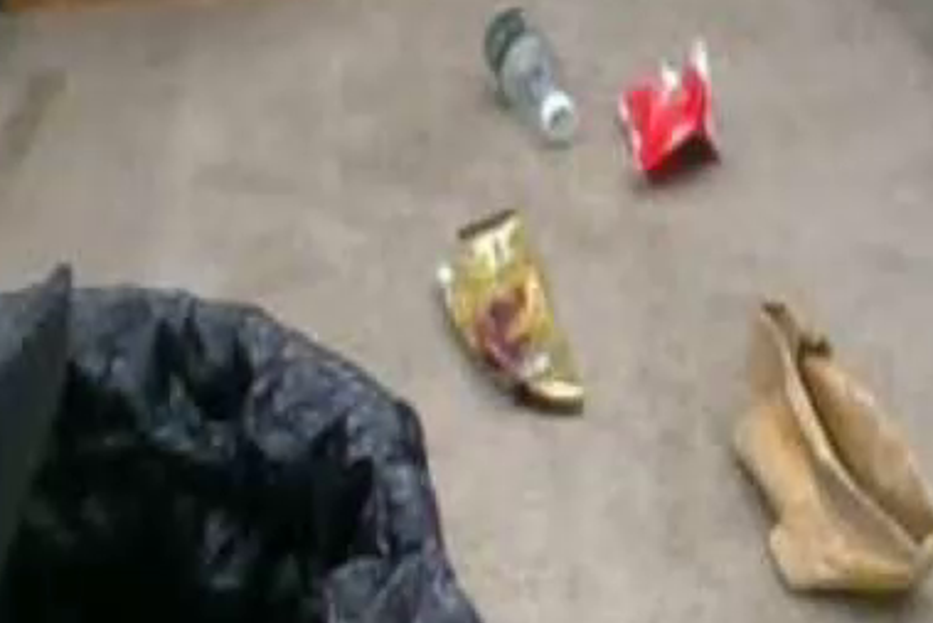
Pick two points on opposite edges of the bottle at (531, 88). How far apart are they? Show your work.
Real size ≈ 13.6 cm
Edge pixels: (502, 13), (553, 144)
Apparent size = sqrt((553 - 502)^2 + (144 - 13)^2) = 141 px
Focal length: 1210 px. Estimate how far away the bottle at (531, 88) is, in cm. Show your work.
Depth = focal length * real size / apparent size = 1210 * 13.6 / 141 = 116.7 cm
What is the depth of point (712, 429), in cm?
81.6
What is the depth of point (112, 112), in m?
1.29
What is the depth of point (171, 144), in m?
1.22
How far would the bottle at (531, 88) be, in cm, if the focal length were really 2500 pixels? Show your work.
Depth = focal length * real size / apparent size = 2500 * 13.6 / 141 = 241.1 cm
